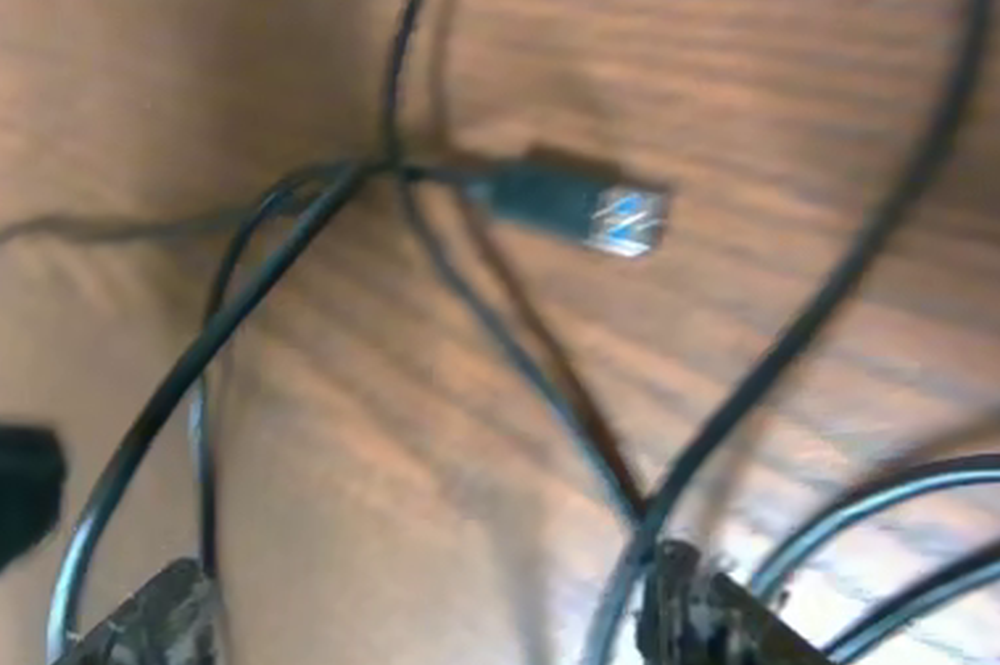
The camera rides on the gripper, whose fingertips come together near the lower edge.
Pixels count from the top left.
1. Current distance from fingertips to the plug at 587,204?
roughly 12.1 centimeters
